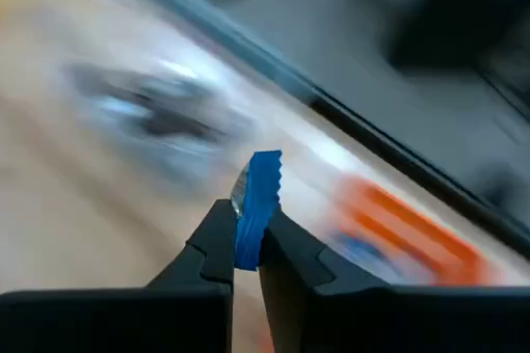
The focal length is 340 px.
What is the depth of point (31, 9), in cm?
37.0
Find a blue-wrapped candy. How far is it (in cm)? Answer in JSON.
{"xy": [256, 213], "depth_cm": 9.2}
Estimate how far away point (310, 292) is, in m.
0.061
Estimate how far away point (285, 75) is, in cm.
38.1
